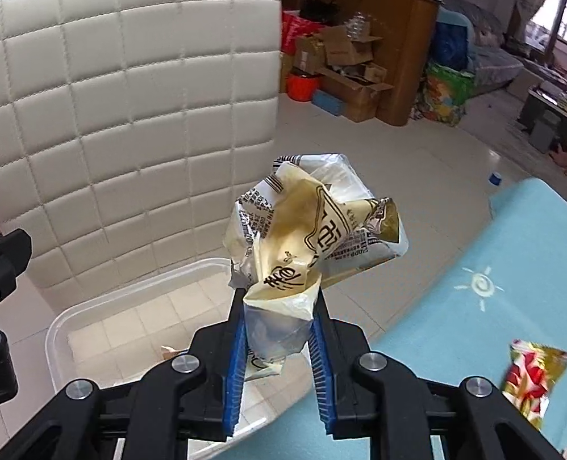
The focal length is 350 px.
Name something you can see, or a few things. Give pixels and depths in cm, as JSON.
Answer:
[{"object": "crumpled yellow-and-white printed wrapper", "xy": [309, 232], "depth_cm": 10.7}, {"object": "teal worktop", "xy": [474, 334], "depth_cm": 22.7}, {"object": "red-and-yellow packet", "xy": [533, 371], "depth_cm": 18.5}]

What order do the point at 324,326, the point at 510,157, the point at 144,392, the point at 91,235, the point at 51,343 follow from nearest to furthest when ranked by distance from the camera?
1. the point at 144,392
2. the point at 324,326
3. the point at 51,343
4. the point at 91,235
5. the point at 510,157

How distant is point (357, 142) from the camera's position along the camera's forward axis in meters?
1.915

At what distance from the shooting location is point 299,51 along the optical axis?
204.0 centimetres

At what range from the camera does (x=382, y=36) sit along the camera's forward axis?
1.857m

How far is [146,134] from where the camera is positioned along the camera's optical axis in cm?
37.6

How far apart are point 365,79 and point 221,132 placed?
1.817 metres

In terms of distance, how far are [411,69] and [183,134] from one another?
1950 mm

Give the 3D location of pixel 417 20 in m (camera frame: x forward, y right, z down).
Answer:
(1.660, 0.791, -1.204)

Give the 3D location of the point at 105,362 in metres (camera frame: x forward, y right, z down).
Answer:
(0.465, -0.274, 0.210)

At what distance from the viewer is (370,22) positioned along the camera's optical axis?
6.113 feet

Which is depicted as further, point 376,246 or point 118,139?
point 118,139

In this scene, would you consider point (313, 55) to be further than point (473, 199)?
Yes

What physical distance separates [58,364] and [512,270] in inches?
18.53

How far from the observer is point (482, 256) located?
289mm

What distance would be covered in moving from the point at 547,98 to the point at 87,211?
3.325 m

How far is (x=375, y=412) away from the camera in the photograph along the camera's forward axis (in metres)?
0.065

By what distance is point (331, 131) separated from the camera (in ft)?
6.437
